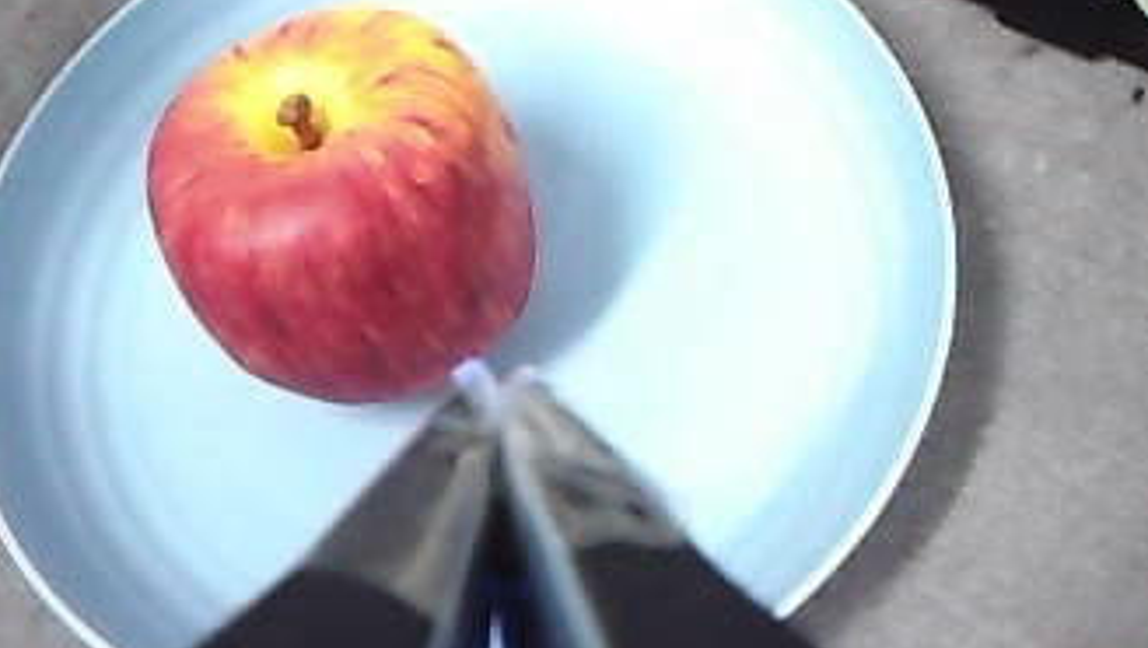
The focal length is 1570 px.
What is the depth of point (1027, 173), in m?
0.336
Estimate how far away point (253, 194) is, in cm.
27.3
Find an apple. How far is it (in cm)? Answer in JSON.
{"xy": [337, 176], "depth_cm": 27.0}
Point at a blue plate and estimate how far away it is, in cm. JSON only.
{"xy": [740, 313], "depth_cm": 32.2}
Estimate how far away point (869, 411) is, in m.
0.297
